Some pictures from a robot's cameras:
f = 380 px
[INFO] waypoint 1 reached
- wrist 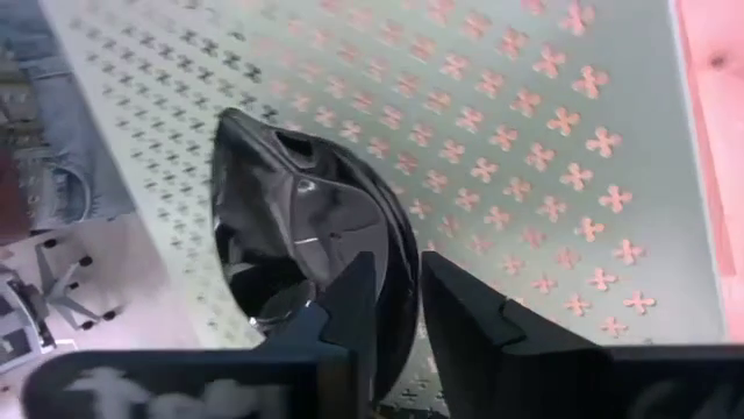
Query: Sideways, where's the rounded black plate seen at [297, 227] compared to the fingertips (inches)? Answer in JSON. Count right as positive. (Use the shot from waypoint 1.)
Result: {"right_in": -1.4}
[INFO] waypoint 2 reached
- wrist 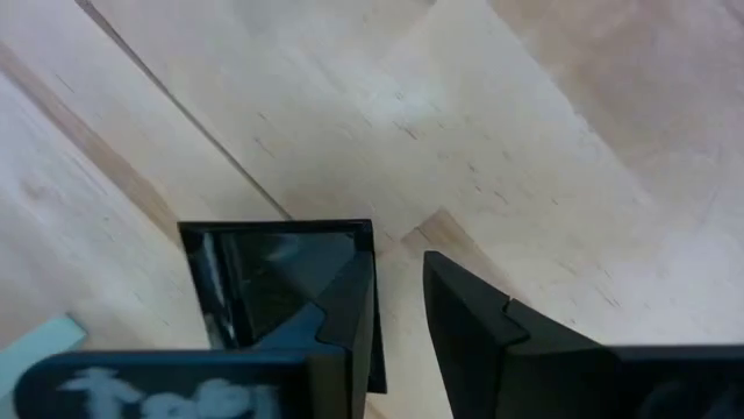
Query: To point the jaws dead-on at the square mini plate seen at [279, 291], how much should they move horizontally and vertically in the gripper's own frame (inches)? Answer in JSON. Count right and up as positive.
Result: {"right_in": -1.7, "up_in": -0.9}
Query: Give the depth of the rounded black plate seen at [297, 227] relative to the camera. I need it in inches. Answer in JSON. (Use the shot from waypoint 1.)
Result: {"answer_in": 5.1}
